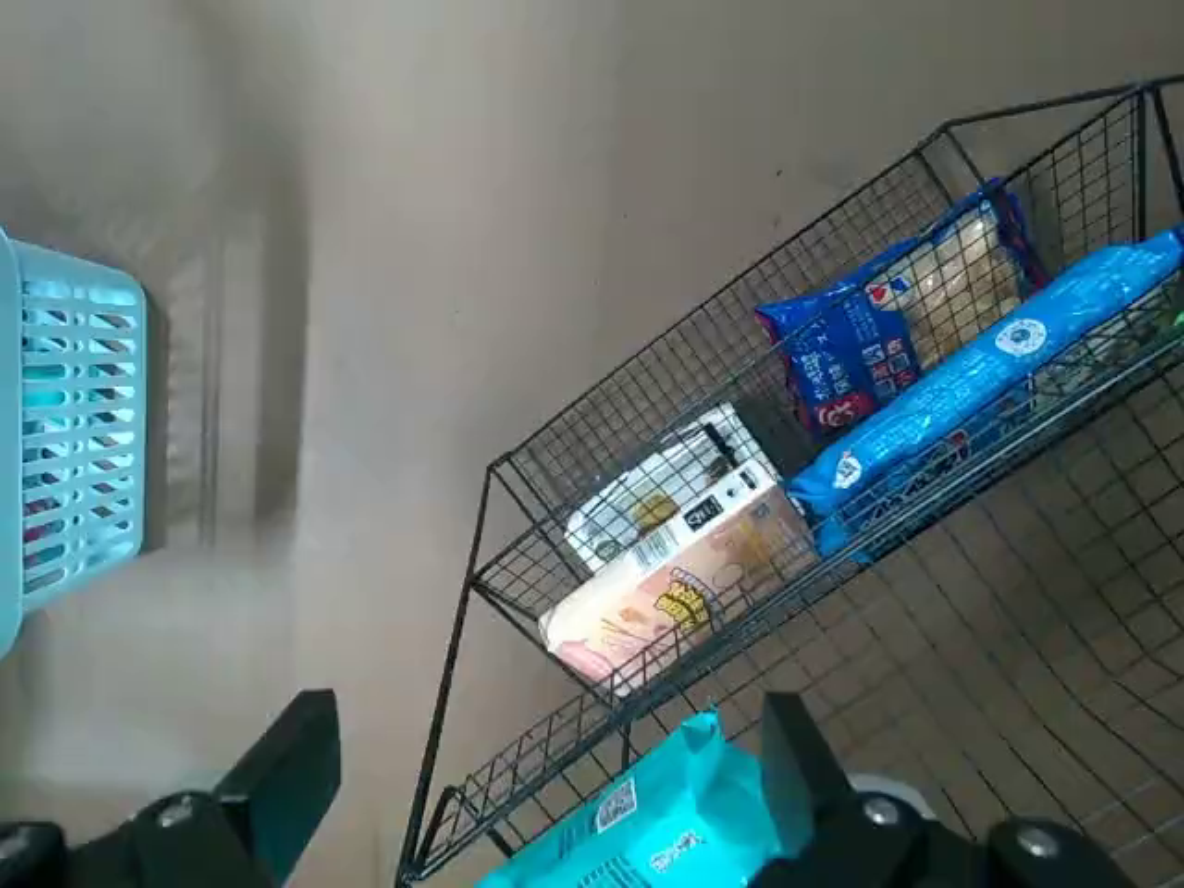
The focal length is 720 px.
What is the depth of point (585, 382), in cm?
58.6
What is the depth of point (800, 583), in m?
0.279
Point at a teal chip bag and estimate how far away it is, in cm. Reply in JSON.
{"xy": [685, 818], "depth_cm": 21.0}
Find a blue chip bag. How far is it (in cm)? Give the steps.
Location: (1112, 278)
Endpoints: (812, 516), (1142, 242)
Size in the image = sqrt((1142 - 812)^2 + (516 - 242)^2) = 429 px
True size: about 20.9 cm
Depth = focal length * true size / size in the image = 720 * 20.9 / 429 = 35.1 cm
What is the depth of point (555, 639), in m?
0.397
